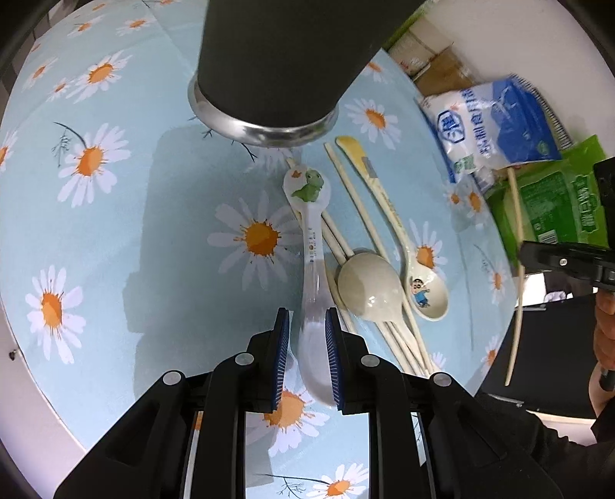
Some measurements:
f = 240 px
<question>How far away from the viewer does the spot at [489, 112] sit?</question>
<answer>It's about 17.2 cm away.</answer>
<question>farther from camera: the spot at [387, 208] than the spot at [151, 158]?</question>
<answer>yes</answer>
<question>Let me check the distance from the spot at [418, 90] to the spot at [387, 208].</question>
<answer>approx 20.9 cm</answer>
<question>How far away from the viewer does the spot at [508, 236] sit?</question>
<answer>I'd say 24.1 cm.</answer>
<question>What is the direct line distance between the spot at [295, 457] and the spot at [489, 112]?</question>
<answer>They're about 37.3 cm apart.</answer>
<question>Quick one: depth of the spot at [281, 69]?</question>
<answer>It's 8.9 cm away.</answer>
